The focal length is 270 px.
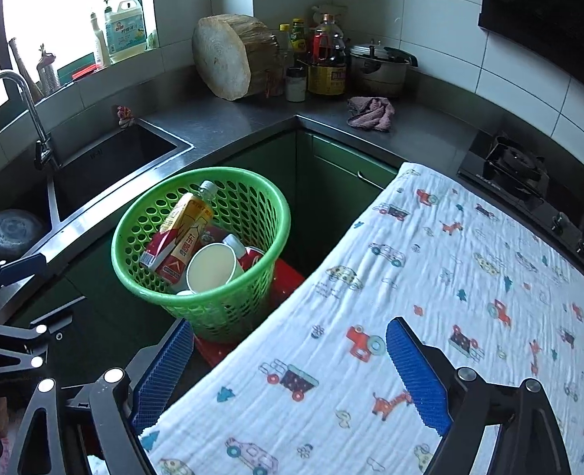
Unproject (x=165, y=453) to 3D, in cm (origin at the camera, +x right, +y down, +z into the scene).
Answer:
(-12.2, 20.6, 17.2)

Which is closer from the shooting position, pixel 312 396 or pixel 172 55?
pixel 312 396

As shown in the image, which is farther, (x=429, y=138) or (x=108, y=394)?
(x=429, y=138)

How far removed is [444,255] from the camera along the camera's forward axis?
336mm

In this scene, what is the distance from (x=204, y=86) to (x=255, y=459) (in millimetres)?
1112

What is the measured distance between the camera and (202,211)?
1.352 feet

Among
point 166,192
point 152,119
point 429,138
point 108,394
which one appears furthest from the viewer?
point 152,119

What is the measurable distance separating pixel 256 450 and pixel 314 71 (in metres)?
0.89

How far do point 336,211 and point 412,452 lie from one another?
68.1 centimetres

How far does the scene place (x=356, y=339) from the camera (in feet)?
0.85

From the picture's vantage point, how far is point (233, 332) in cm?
43.4

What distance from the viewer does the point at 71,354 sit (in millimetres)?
454

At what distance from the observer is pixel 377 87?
764mm

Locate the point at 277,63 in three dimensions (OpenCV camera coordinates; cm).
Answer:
(-3.6, -47.7, 61.9)

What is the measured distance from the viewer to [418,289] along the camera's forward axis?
0.30 meters

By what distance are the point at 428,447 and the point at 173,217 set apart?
0.46 m

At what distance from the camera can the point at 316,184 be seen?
79.2 cm

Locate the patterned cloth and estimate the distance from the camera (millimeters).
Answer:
(441, 301), 288 millimeters
